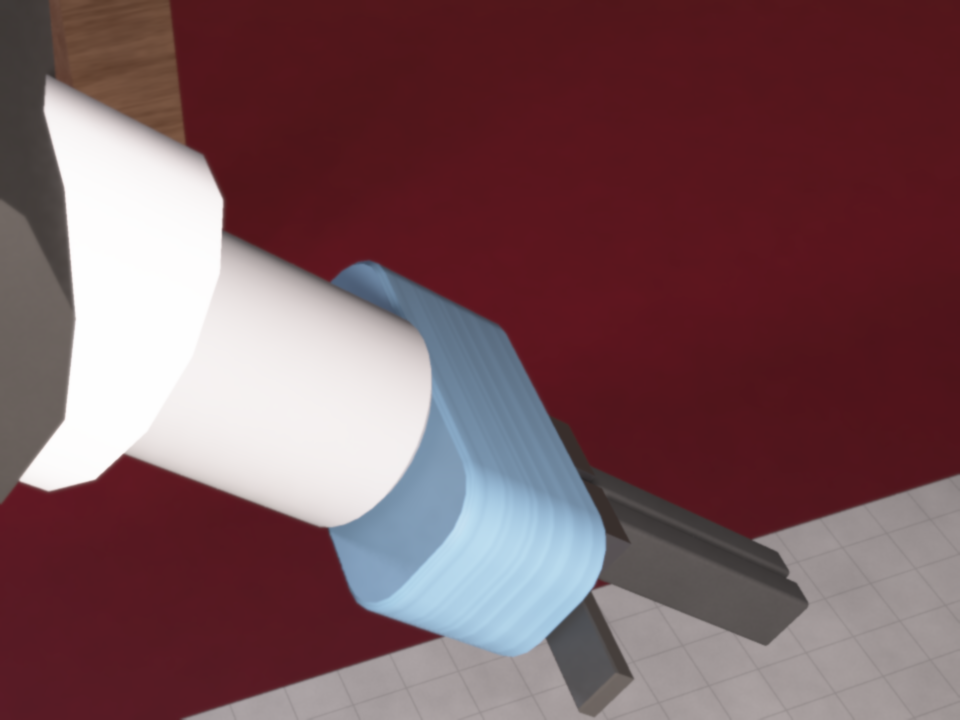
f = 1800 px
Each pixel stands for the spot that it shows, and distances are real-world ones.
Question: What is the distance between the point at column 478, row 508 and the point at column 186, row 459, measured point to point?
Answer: 2.4 inches

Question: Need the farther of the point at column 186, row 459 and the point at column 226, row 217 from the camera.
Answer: the point at column 226, row 217

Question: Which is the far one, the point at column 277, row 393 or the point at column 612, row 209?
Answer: the point at column 612, row 209

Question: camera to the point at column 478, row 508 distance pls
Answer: 14.7 inches

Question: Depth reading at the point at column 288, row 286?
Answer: 14.6 inches

